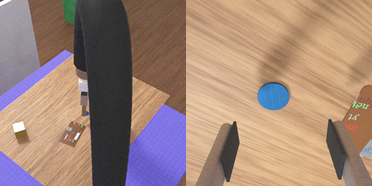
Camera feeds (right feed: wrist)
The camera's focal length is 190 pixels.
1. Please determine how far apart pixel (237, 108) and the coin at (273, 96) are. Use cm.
2.5 cm.
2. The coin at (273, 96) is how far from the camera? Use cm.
11.1 cm.
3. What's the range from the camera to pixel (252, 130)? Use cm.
12.7 cm.
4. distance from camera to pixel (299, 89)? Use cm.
11.0 cm.
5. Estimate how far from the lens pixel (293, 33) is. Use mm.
94 mm.
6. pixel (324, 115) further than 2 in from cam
Yes.
